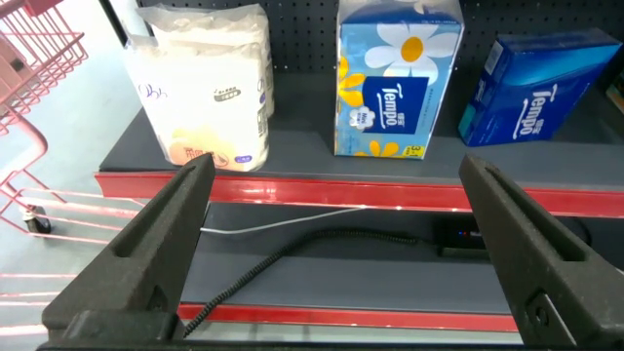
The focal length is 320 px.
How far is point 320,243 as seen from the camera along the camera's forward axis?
0.842 m

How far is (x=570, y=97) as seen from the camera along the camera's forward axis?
1.501 ft

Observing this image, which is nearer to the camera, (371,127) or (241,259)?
(371,127)

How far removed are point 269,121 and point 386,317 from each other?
0.504 metres

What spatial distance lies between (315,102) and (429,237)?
19.45 inches

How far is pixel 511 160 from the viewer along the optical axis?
1.577 ft

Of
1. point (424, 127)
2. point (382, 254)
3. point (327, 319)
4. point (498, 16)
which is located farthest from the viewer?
point (382, 254)

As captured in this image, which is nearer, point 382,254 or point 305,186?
point 305,186

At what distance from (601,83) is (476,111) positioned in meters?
0.342

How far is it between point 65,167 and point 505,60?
1.385 meters

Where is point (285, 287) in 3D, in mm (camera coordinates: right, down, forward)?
(-67, 263, 767)

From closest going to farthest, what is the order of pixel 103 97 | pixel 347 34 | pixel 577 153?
pixel 347 34 < pixel 577 153 < pixel 103 97

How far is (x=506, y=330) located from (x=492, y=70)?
60.9 centimetres

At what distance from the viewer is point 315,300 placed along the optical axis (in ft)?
2.438

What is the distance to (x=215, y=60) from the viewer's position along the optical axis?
1.245ft

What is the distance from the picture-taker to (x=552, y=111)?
1.538 feet

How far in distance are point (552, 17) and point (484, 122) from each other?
0.267 m

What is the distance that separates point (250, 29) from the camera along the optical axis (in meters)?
0.441

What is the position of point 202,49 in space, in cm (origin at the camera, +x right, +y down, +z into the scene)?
(-14.5, -16.7, 41.5)

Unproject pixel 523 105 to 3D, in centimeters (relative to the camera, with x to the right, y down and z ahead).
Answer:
(29.5, -10.1, 44.8)

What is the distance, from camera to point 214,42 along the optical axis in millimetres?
435

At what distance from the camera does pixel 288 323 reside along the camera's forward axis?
29.40 inches

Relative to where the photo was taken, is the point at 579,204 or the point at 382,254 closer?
the point at 579,204
